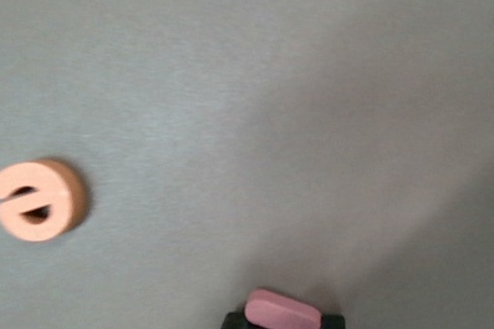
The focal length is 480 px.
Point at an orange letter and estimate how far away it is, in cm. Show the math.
Position in the image: (44, 195)
Edges: (29, 162), (50, 239)
Apparent span = √((50 - 29)² + (239 - 162)²) = 80 px
Actual span ≈ 2.5 cm
Depth = focal length × actual span / apparent span = 480 × 2.5 / 80 = 15.0 cm
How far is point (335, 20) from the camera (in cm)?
14.4
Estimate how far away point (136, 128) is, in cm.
15.2
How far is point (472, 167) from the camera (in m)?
0.15
